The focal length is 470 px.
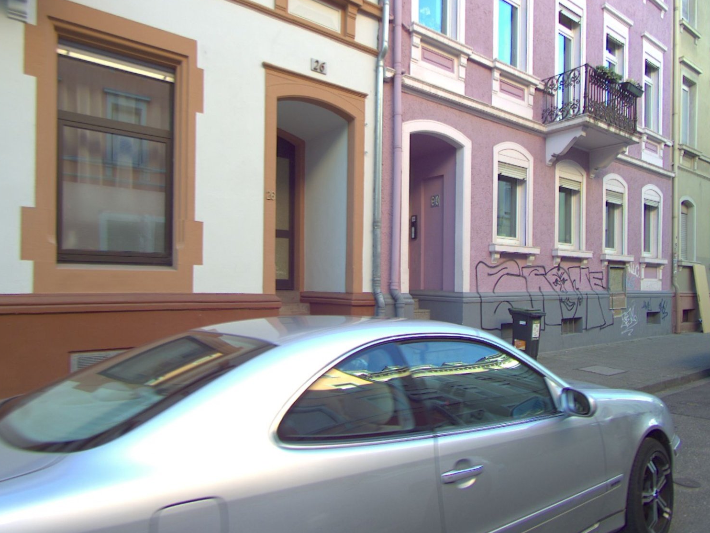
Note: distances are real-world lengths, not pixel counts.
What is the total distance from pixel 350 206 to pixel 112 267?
10.9 feet

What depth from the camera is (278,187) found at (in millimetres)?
7778

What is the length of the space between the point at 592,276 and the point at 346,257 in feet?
23.3

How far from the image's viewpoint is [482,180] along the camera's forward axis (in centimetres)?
870

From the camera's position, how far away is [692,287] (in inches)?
574

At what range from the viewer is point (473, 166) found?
27.8ft

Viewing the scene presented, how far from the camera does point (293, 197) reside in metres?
7.84

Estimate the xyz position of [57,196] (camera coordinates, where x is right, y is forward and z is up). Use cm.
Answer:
(-312, 476, 71)

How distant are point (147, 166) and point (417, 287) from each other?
5897 millimetres

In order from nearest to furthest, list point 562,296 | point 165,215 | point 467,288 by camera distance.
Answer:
1. point 165,215
2. point 467,288
3. point 562,296

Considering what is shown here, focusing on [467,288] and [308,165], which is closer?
[308,165]

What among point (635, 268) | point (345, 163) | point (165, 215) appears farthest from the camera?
point (635, 268)

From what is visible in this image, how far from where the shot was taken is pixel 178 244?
5.22 meters

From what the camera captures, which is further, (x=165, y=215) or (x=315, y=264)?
(x=315, y=264)

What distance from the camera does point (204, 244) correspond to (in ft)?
17.8

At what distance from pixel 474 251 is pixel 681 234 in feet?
34.0

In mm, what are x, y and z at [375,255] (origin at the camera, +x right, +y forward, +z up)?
(291, 6966, 148)

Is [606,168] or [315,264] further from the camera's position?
[606,168]

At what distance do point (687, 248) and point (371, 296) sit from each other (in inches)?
503

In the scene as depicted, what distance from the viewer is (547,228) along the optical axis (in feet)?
32.8

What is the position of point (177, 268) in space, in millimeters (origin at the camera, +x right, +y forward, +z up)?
(-2014, 5235, -28)

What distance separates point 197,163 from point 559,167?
7.94 m

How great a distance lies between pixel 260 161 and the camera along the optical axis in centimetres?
587
